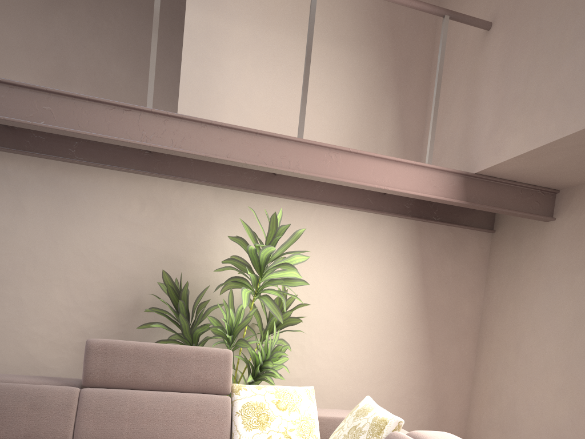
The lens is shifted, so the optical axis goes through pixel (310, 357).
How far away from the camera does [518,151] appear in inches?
119

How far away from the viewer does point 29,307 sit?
11.4 feet

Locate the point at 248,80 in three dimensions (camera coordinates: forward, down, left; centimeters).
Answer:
(378, -202, 45)

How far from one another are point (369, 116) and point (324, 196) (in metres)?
0.77

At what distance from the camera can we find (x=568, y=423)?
3.38m

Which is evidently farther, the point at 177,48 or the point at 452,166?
the point at 177,48

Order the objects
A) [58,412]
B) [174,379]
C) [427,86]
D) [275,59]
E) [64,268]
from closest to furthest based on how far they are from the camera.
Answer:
1. [58,412]
2. [174,379]
3. [64,268]
4. [275,59]
5. [427,86]

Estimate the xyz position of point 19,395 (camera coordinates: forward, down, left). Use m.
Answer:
(2.58, 0.19, 1.45)

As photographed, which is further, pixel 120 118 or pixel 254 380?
pixel 254 380

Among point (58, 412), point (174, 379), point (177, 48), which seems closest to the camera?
point (58, 412)

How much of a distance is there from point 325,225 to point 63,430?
236 cm

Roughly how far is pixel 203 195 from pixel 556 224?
250cm

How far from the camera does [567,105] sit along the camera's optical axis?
2657 millimetres

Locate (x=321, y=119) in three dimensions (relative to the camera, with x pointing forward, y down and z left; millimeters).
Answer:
(3948, -1819, -86)

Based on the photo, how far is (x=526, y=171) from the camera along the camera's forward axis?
10.8 feet

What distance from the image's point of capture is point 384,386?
4.23 m

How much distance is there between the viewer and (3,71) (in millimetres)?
4825

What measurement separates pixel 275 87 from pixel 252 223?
103cm

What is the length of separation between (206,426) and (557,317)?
2.46 metres

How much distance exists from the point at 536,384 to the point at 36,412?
317 cm

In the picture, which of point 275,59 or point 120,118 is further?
point 275,59

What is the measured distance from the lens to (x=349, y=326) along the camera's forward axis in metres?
4.09

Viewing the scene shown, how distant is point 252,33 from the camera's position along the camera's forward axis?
148 inches
